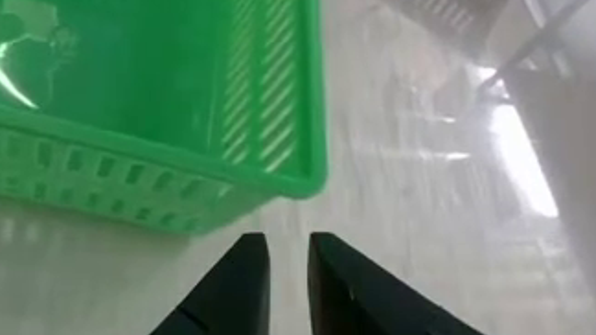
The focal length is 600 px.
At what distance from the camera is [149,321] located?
0.171 meters

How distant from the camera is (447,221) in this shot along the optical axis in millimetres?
241

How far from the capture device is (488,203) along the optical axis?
0.257m

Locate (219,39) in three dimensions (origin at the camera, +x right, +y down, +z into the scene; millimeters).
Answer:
(-32, -51, 239)

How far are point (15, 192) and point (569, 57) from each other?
30.1 centimetres

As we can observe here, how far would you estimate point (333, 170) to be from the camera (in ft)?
0.756

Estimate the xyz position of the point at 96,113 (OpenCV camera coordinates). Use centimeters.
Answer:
(-6.8, -1.8, 19.8)

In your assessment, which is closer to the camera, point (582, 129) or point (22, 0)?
point (22, 0)

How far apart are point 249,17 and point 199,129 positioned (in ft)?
0.153

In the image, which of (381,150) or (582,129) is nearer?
(381,150)

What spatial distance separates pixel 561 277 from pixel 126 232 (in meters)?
0.176

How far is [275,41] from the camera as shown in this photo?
0.627 feet

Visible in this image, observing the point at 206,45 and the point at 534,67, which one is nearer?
the point at 206,45

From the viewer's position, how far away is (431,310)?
0.256ft

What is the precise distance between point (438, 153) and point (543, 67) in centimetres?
11.1

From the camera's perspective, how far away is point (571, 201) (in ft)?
0.919

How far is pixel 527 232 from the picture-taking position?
25.7 cm

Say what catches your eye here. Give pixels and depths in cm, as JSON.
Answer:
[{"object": "green basket", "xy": [74, 30], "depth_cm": 21.2}]
